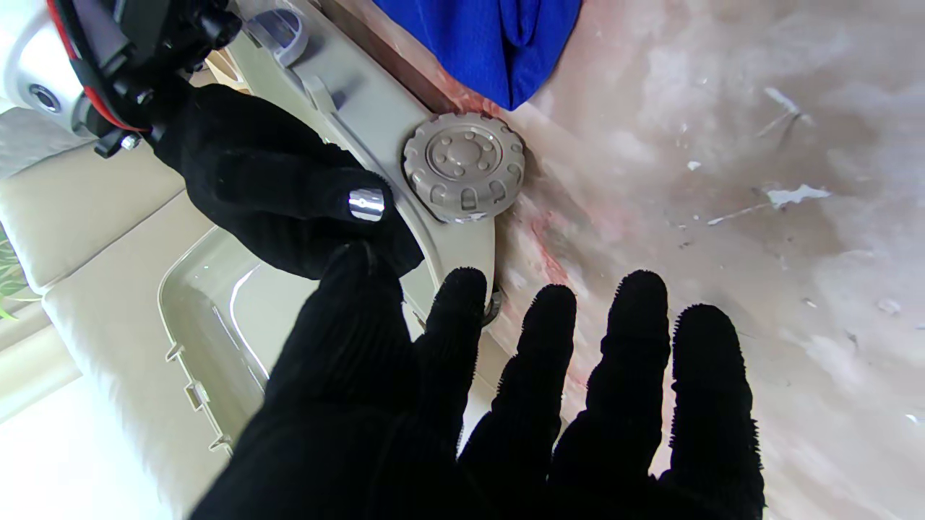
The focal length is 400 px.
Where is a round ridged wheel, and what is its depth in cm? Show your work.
Pixel: (463, 166)
Edges: (402, 169), (525, 166)
Span in pixels = √((525 − 402)² + (169 − 166)²) = 123 px
Actual span ≈ 5.6 cm
Distance from the camera = focal length × actual span / span in pixels = 400 × 5.6 / 123 = 18.2 cm
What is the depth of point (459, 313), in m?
0.135
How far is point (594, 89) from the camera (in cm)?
14.1
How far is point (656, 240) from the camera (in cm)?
16.2
